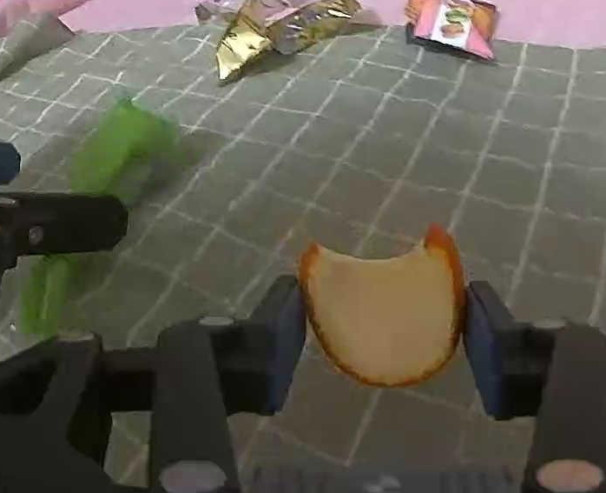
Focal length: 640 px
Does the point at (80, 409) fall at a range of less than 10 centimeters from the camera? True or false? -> true
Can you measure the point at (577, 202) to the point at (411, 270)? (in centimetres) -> My estimate is 12.8 centimeters.
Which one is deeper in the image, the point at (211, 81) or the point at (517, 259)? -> The point at (211, 81) is more distant.
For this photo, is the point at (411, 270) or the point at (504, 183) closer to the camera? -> Going with the point at (411, 270).
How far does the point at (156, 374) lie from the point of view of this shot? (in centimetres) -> It's 8.2 centimeters away.
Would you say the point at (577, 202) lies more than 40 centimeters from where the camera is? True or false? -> false
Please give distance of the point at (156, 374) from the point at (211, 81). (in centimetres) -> Straight line: 30.8 centimeters.
